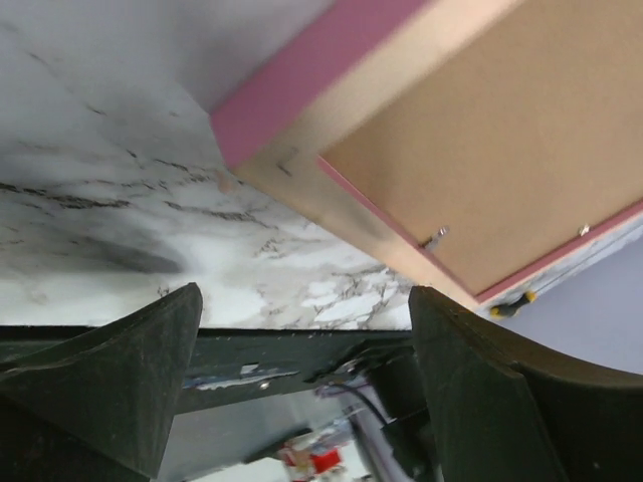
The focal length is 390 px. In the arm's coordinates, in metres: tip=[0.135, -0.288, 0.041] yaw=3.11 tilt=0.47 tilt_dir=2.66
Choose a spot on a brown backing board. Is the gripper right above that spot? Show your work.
Brown backing board: at (512, 148)
Spot straight below the gripper: (280, 237)
Error right in the picture ≈ 0.096 m
Error up in the picture ≈ 0.022 m
Picture right, in the arm's axes = (cos(yaw), sin(yaw)) = (cos(3.11), sin(3.11)) = (-1.000, 0.032)
Picture up, in the arm's axes = (-sin(yaw), cos(yaw)) = (-0.032, -1.000)
Move = error right × picture right + error up × picture up = 0.096 × (-1.000, 0.032) + 0.022 × (-0.032, -1.000) = (-0.097, -0.019) m
Goal = tip + move = (0.135, -0.288) + (-0.097, -0.019) = (0.038, -0.307) m
Length of the move = √((-0.097)² + (-0.019)²) = 0.099 m
Lined up (within 0.02 m)? 0.099 ≥ 0.02, so no
